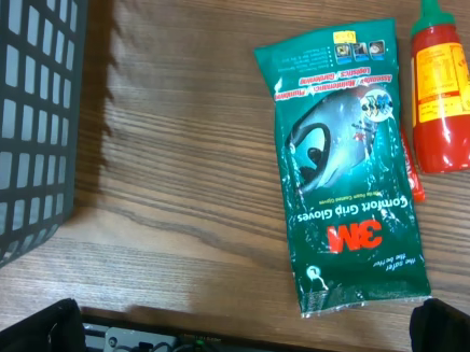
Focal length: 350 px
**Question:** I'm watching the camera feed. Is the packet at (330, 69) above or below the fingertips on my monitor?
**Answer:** Above

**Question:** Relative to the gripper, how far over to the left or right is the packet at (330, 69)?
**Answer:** Right: 7.5 centimetres

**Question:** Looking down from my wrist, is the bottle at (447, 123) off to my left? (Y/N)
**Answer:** N

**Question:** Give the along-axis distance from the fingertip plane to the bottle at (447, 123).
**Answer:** Around 24.7 centimetres

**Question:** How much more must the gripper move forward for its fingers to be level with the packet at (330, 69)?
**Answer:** Around 28.8 centimetres

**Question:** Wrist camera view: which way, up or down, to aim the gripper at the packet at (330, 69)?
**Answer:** Up

